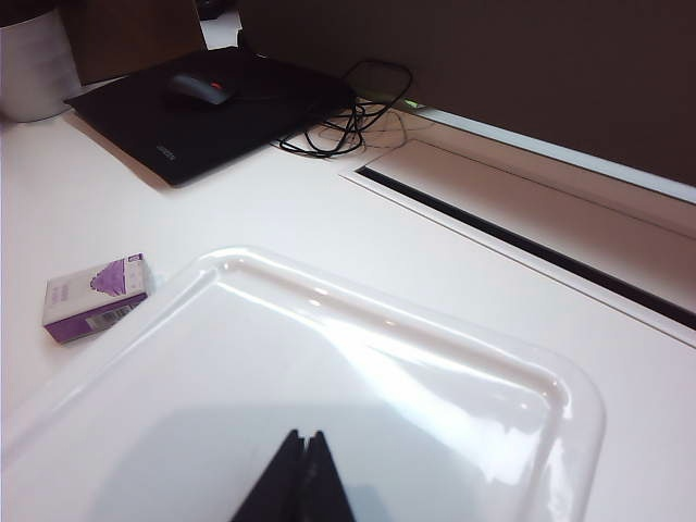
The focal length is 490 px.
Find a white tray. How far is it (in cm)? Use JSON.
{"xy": [450, 421], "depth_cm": 28.9}
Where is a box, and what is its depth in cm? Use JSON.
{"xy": [88, 299], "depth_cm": 36.8}
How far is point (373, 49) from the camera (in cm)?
58.4
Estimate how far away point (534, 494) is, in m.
0.253
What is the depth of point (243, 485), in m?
0.274
